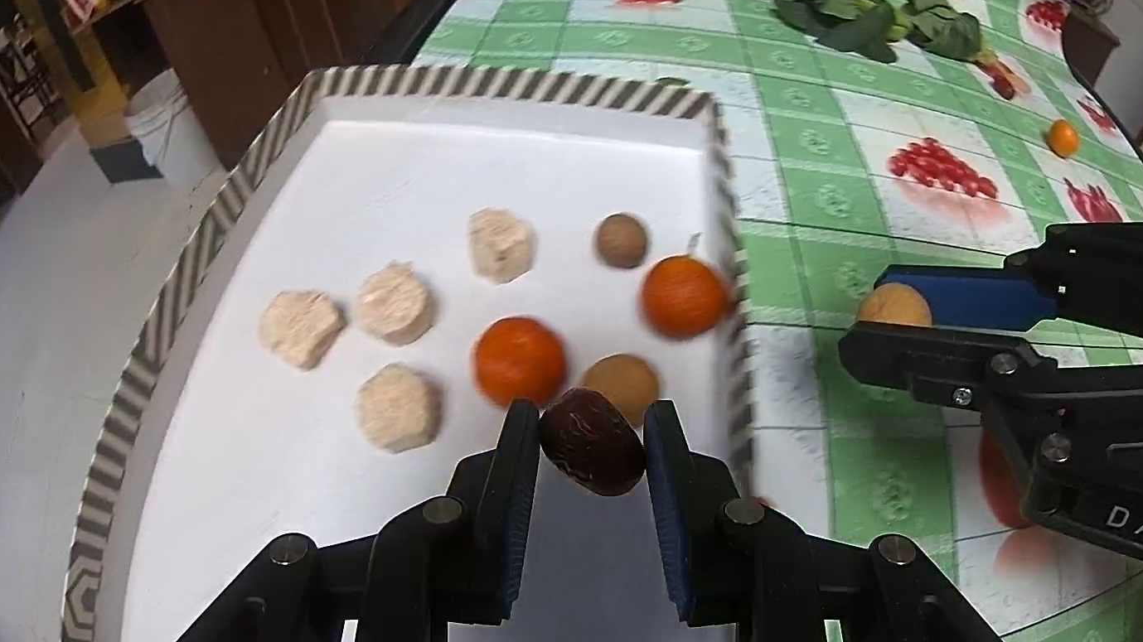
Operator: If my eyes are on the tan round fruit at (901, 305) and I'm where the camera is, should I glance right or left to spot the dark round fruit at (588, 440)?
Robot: left
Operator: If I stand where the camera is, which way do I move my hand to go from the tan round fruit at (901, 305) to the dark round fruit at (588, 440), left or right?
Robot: left
